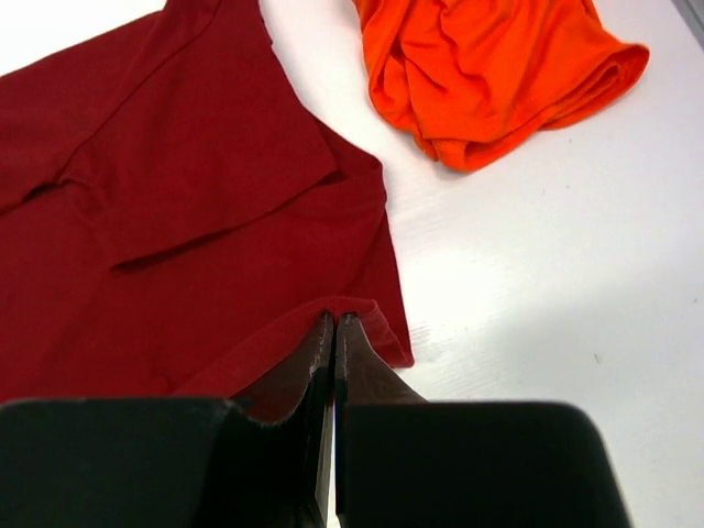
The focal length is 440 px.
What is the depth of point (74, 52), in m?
0.35
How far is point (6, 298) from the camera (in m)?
0.31
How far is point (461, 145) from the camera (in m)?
0.31
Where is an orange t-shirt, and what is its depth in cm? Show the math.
Pixel: (485, 77)
Opposite edges: (369, 86), (631, 86)
Span in the image = 631 - 369 = 262 px
Physical span ≈ 20.1 cm
Depth = focal length · physical span / span in the image = 440 · 20.1 / 262 = 33.8 cm
